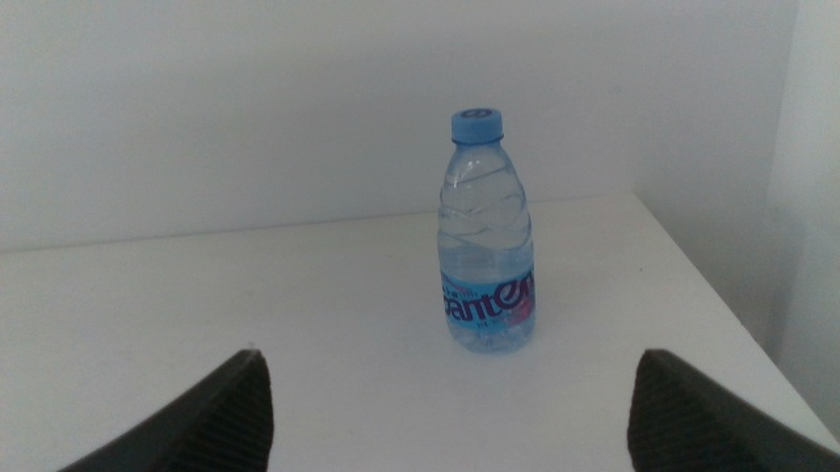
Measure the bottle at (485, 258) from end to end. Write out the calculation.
True size ≈ 16.3 cm
Endpoints: (476, 109), (491, 352)
Size in pixels = √((491 − 476)² + (352 − 109)²) = 243 px
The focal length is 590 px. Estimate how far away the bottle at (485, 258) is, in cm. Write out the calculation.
Depth = focal length × true size / size in pixels = 590 × 16.3 / 243 = 39.6 cm
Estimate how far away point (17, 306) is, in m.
0.55
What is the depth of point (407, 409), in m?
0.38
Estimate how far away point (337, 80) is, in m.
0.59
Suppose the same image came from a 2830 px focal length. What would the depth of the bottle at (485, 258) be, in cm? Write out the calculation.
Depth = focal length × true size / size in pixels = 2830 × 16.3 / 243 = 189.8 cm
